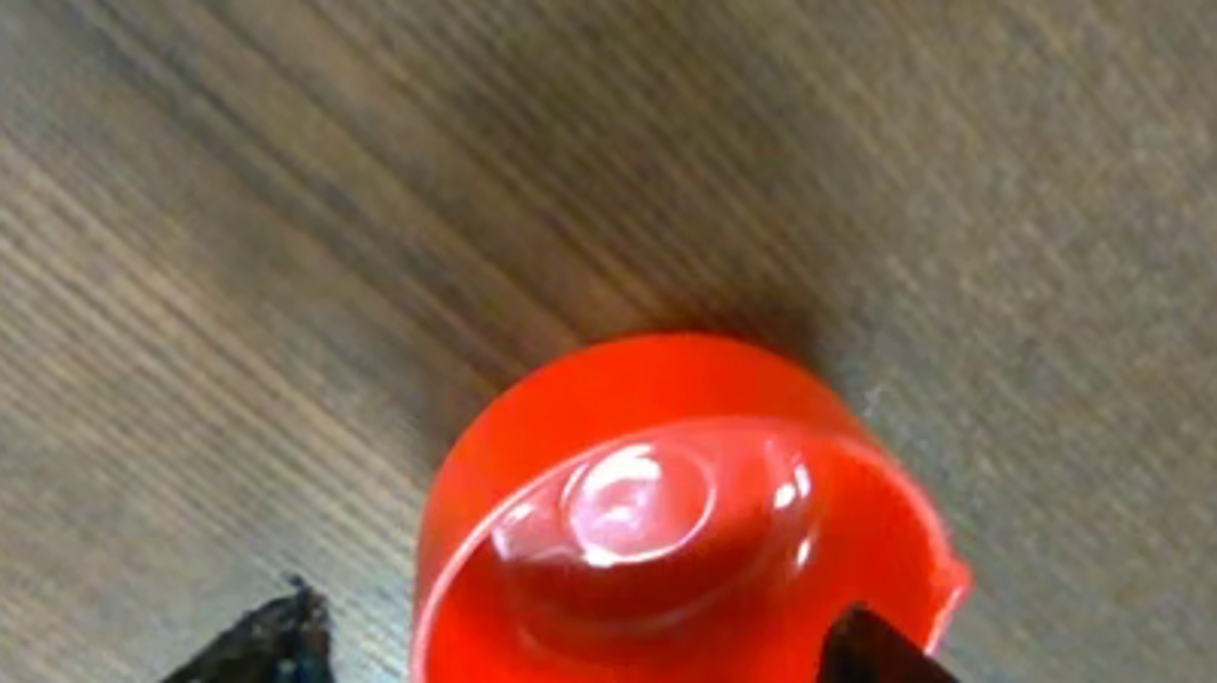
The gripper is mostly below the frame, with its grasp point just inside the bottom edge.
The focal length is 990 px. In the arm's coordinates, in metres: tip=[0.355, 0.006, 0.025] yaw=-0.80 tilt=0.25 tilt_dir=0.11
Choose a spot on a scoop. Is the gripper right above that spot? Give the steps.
Scoop: pixel (672, 505)
Where the gripper would land: (545, 514)
Offset right in the picture ~ 0.017 m
Offset up in the picture ~ 0.000 m
Picture right, in the arm's axes = (cos(yaw), sin(yaw)) = (cos(-0.80), sin(-0.80)) = (0.697, -0.717)
Picture up, in the arm's axes = (-sin(yaw), cos(yaw)) = (0.717, 0.697)
Move = offset right * picture right + offset up * picture up = 0.017 * (0.697, -0.717) + 0.000 * (0.717, 0.697) = (0.012, -0.012) m
Goal = tip + move = (0.355, 0.006) + (0.012, -0.012) = (0.367, -0.006) m
Distance to move = sqrt(0.012**2 + (-0.012)**2) = 0.017 m
Lined up (within 0.02 m)? 0.017 < 0.02, so yes
